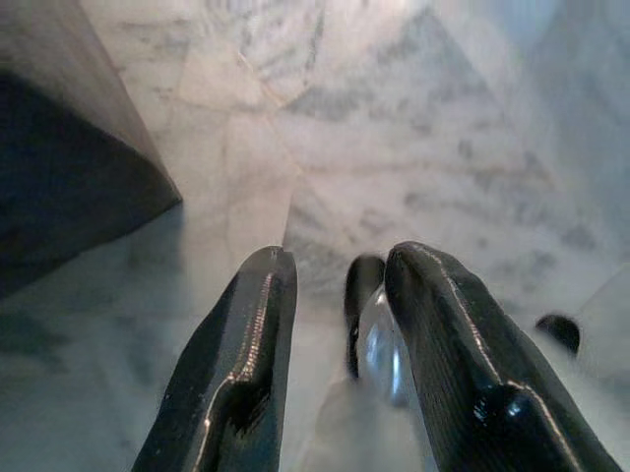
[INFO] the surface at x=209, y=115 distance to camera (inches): 26.0
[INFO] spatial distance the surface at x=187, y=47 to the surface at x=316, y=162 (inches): 11.6
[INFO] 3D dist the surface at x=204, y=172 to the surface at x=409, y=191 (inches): 13.2
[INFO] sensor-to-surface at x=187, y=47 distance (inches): 26.3
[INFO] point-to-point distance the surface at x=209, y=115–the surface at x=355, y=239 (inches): 12.5
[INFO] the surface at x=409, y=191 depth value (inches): 25.2
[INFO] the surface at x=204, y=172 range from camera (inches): 25.9
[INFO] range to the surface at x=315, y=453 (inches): 25.1
